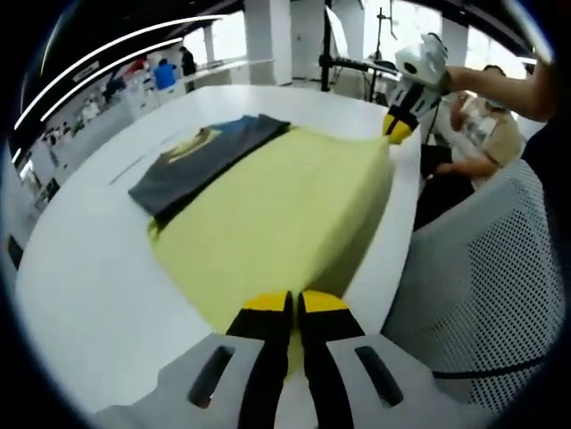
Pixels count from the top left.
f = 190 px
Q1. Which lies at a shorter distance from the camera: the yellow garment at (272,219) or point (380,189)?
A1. It looks like the yellow garment at (272,219) is nearer.

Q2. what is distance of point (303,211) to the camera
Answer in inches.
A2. Its depth is about 8.5 in.

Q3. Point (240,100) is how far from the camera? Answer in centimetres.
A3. The depth is 55.6 cm.

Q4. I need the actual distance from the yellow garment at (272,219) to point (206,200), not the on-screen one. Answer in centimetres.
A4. About 10.2 cm, straight-line.

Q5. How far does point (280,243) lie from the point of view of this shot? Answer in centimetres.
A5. The depth is 19.0 cm.

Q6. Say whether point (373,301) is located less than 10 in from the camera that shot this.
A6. yes

